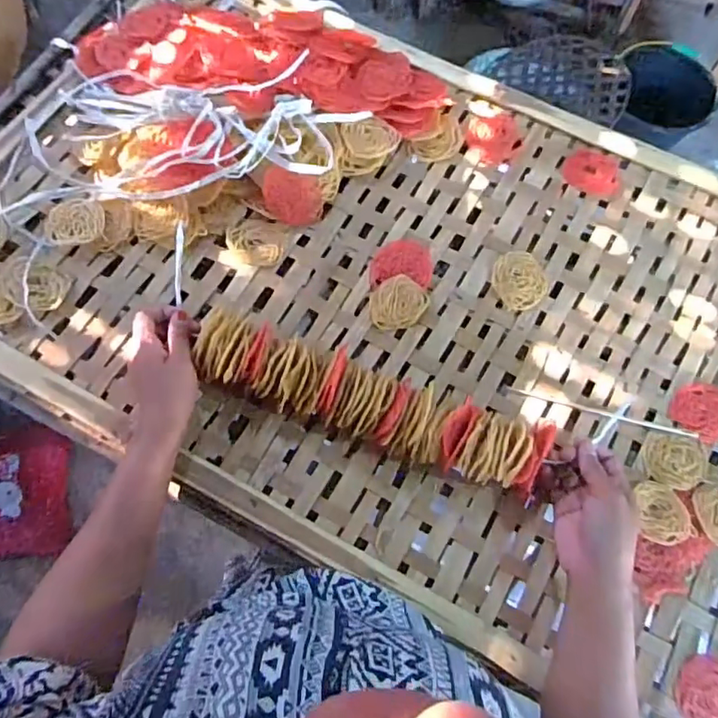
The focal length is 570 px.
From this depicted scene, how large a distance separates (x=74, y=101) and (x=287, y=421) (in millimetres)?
456

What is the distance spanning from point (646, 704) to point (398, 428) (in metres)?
0.332

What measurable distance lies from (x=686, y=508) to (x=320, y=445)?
362mm

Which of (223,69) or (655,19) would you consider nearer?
(223,69)

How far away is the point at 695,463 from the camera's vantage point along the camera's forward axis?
1.870 feet

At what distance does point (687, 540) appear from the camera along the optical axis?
544 millimetres

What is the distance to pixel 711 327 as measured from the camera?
24.41 inches

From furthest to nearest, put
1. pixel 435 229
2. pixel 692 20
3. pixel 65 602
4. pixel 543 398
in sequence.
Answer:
pixel 692 20
pixel 435 229
pixel 543 398
pixel 65 602

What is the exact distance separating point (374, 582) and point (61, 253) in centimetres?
48.0

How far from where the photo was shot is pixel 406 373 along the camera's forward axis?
60.5cm

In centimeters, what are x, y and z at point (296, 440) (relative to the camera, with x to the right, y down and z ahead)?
(-6.4, 8.3, 57.9)

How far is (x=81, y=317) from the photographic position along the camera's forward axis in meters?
0.605

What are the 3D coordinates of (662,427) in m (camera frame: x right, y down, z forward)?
(0.315, 0.071, 0.589)

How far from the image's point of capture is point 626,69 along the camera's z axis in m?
1.625

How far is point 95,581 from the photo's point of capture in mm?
457

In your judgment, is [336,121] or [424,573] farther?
[336,121]

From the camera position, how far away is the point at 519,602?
1.747 feet

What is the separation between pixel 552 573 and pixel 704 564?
14.8 cm

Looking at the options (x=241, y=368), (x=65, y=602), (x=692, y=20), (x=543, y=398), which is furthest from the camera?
(x=692, y=20)

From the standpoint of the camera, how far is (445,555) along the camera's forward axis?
1.800 ft

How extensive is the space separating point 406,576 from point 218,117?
1.713 feet

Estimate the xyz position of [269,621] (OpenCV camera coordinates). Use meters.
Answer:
(-0.062, 0.183, 0.396)

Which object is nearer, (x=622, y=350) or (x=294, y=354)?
(x=294, y=354)
